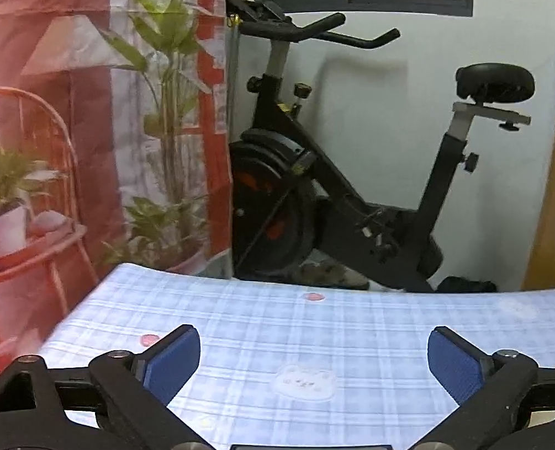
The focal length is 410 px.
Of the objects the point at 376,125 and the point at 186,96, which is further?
the point at 376,125

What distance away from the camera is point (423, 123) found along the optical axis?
1249 mm

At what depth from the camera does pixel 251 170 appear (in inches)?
51.70

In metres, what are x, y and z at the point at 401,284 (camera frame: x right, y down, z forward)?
(0.359, 0.174, 1.154)

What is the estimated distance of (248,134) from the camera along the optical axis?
1285 mm

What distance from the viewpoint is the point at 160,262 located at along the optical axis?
1.101m

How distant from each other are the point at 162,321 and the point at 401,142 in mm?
1053

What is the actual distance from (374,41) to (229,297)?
97.7 centimetres

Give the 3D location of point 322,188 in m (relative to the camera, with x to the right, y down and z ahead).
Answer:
(0.137, -0.113, 1.268)

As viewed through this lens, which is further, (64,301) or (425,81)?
(425,81)

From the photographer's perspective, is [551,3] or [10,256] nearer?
[10,256]

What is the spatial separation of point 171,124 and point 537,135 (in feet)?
3.543

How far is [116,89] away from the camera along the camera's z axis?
0.867 metres

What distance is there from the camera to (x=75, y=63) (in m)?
0.757

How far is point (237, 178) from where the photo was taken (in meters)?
1.362

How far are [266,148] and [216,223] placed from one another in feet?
0.900

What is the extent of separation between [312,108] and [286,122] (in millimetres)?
282

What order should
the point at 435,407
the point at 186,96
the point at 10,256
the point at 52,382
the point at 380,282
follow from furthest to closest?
the point at 380,282
the point at 186,96
the point at 10,256
the point at 435,407
the point at 52,382

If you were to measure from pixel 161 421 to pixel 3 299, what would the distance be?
2.892ft

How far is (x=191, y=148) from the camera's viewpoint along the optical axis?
110.7cm

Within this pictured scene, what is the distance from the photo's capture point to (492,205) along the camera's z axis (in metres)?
1.210

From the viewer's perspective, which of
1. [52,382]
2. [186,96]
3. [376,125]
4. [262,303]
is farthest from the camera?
[376,125]

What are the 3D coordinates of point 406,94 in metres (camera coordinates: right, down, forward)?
(0.412, -0.426, 1.247)
